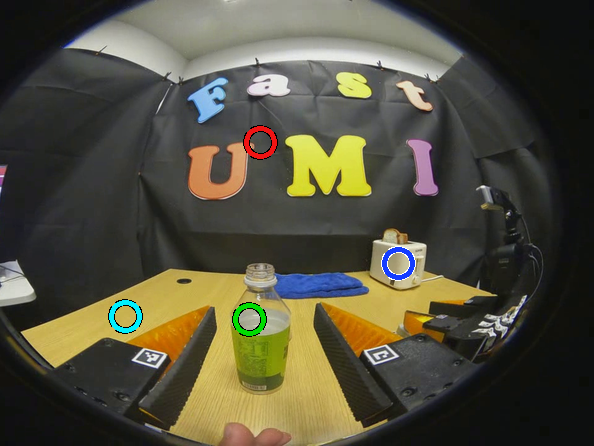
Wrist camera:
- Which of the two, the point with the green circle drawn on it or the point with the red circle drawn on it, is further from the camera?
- the point with the red circle drawn on it
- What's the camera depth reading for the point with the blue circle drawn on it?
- 53.9 centimetres
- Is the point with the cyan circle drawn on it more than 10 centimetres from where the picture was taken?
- yes
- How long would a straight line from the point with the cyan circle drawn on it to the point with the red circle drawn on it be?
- 83.1 centimetres
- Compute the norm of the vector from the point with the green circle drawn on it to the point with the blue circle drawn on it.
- 53.0 centimetres
